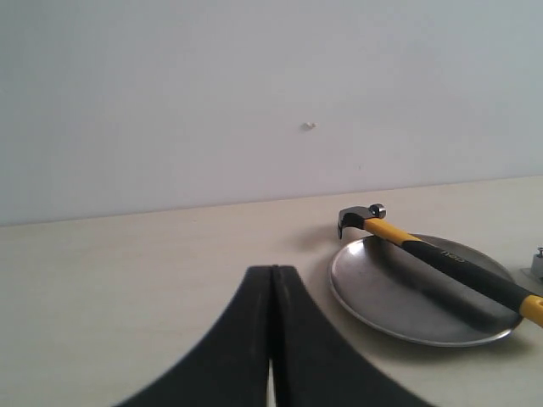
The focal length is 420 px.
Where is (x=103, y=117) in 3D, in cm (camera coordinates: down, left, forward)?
(-9.8, 24.1, 61.2)

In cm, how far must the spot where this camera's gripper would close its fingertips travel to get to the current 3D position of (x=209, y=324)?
33.7

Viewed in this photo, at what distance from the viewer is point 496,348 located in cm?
39.0

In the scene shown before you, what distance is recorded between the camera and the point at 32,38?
556mm

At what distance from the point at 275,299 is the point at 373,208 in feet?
1.724

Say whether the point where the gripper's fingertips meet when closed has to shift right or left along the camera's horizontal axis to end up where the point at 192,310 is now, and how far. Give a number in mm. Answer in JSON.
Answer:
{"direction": "left", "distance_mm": 85}

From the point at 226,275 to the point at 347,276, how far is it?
14.5 cm

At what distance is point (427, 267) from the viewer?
507mm

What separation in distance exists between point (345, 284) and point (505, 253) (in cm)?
22.6

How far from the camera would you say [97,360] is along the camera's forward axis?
39.4 cm

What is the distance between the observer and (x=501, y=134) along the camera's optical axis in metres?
0.712

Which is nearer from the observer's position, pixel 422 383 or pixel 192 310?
pixel 422 383

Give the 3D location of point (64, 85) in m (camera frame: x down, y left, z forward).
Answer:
(-0.139, 0.286, 0.586)

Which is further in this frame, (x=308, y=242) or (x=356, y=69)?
(x=356, y=69)

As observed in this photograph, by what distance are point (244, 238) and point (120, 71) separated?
29.2 centimetres

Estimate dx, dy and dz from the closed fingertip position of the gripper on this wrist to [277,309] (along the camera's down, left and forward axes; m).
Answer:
(-0.004, 0.000, -0.026)

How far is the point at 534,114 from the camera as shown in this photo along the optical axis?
70.5 centimetres

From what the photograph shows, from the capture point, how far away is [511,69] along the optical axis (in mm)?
665

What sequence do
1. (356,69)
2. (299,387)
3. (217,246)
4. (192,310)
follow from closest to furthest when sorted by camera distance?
(299,387) < (192,310) < (217,246) < (356,69)

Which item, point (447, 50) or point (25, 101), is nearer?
point (25, 101)

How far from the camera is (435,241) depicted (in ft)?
1.765

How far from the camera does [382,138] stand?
2.247 feet

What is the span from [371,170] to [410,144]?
76 millimetres

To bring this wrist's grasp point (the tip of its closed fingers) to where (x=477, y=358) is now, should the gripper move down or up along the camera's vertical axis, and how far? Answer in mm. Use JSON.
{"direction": "down", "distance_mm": 124}

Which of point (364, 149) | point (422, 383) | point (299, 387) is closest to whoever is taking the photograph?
point (299, 387)

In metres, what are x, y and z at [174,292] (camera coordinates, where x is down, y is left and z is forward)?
(0.124, 0.110, 0.483)

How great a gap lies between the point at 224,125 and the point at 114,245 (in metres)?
0.236
